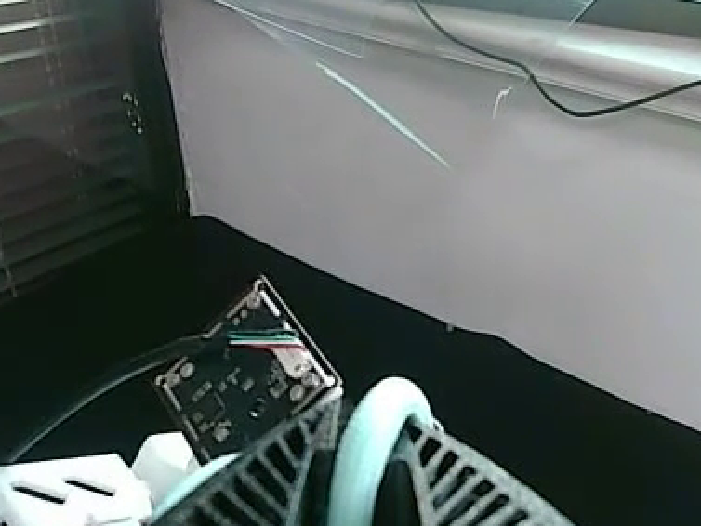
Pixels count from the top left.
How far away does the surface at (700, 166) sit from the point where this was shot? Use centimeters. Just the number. 50.1
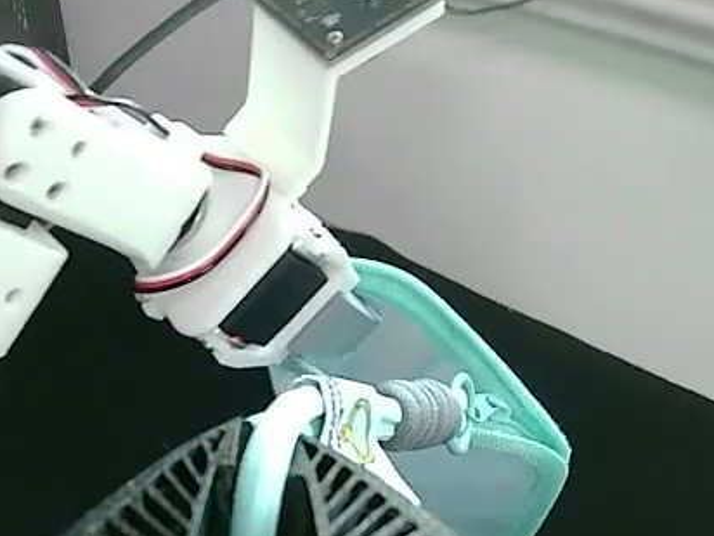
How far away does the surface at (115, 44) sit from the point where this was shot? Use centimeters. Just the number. 76.0
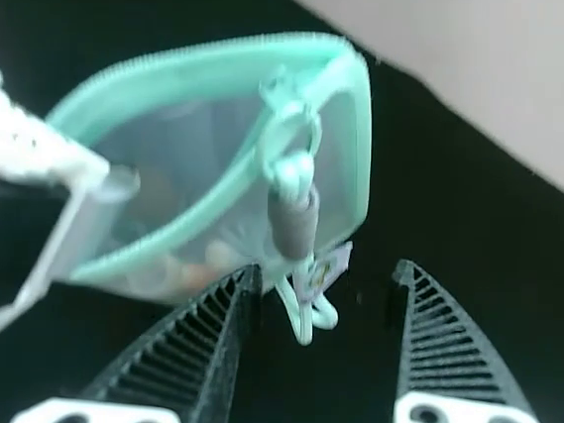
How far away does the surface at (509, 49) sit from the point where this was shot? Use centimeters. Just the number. 35.4
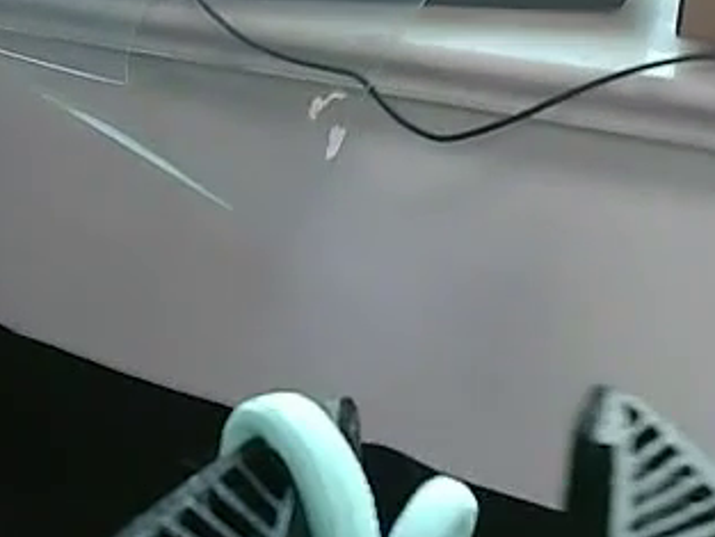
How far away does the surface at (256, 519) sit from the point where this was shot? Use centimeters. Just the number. 11.1
